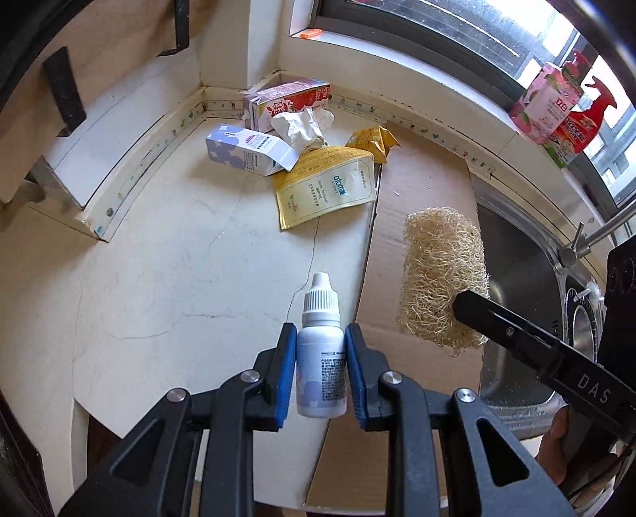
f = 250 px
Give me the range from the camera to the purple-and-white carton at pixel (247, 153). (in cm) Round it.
About 24 centimeters from the camera.
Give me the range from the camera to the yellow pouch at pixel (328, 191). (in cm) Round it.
About 24 centimeters from the camera.
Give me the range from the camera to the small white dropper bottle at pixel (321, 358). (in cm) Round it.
About 11 centimeters from the camera.
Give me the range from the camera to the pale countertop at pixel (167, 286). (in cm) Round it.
About 21 centimeters from the camera.
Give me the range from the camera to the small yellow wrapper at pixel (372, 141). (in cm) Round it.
About 26 centimeters from the camera.
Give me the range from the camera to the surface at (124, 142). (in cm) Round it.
About 20 centimeters from the camera.
